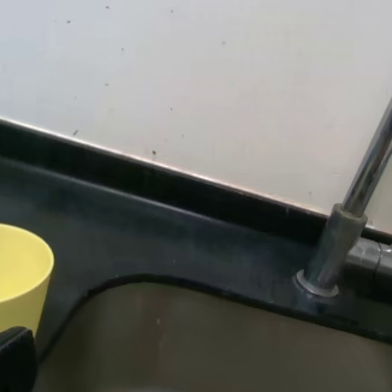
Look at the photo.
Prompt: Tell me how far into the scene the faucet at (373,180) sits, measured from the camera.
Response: 0.398 metres

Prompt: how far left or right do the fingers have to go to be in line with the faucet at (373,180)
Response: 0.142 metres to the right

